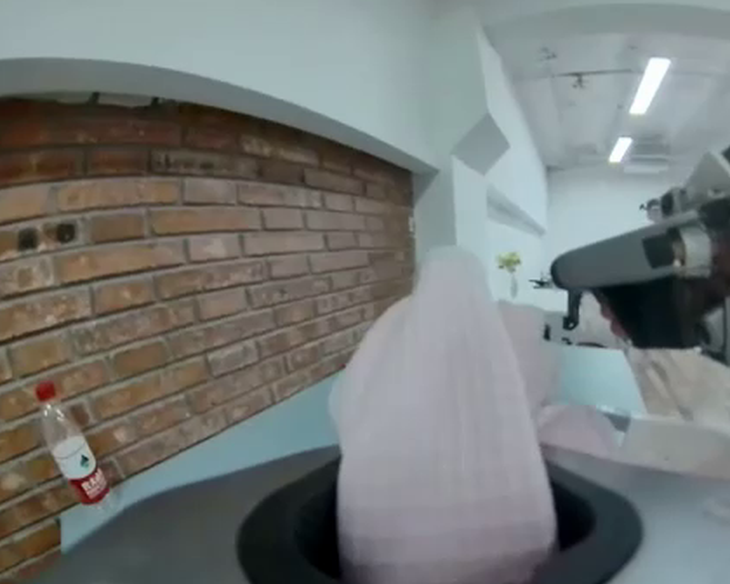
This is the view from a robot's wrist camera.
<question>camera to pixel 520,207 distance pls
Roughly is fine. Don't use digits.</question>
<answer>Two hundred twenty centimetres</answer>
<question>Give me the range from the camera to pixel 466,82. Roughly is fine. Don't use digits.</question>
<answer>Eighty-four centimetres</answer>
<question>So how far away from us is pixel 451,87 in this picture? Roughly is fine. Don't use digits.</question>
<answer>Eighty-eight centimetres</answer>
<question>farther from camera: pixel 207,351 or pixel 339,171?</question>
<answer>Pixel 339,171</answer>
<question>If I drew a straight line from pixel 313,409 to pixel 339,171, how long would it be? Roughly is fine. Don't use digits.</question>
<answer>Sixty-eight centimetres</answer>
